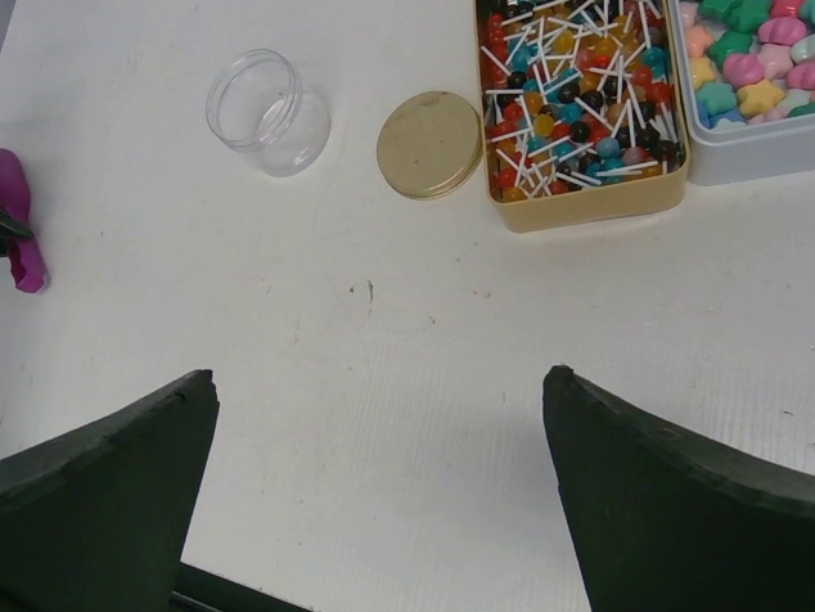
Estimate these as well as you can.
- breadth of the gold lid: 81 millimetres
- 3D distance between the purple scoop near column 1, row 179 and the gold lid near column 428, row 140: 505 millimetres
